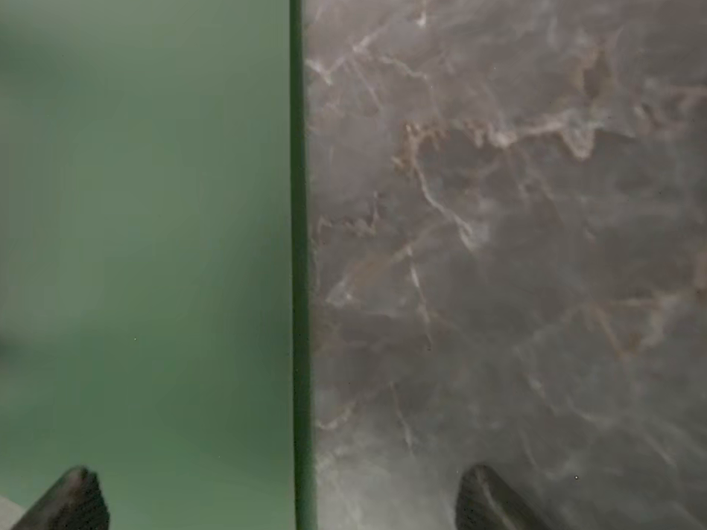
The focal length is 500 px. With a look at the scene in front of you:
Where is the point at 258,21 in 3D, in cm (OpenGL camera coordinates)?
(-2.7, 6.3, -13.1)

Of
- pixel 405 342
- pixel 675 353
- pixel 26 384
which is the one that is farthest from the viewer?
pixel 26 384

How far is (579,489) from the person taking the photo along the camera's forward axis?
0.322ft

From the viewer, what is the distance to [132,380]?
15.2 centimetres

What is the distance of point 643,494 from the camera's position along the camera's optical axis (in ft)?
0.309

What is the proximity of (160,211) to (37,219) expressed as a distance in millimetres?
72

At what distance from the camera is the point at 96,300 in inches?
6.36

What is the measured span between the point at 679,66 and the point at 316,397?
0.308 feet

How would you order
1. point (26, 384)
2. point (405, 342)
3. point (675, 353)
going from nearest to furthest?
1. point (675, 353)
2. point (405, 342)
3. point (26, 384)

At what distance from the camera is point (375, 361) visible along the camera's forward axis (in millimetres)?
116

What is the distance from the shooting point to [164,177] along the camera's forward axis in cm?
14.7

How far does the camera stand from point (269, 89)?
0.422 feet

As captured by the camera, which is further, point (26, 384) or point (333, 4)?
point (26, 384)

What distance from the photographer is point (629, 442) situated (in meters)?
0.095

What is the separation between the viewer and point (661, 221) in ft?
0.303

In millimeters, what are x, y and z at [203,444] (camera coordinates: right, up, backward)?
(-42, -45, -137)

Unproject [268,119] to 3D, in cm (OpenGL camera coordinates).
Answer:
(-2.3, 3.6, -12.9)

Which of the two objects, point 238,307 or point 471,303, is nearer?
point 471,303

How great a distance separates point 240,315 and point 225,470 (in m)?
0.038

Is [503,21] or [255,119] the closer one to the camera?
[503,21]

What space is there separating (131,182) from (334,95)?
77mm

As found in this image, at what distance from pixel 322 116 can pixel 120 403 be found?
4.15 inches

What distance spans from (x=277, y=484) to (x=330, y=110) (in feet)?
0.284
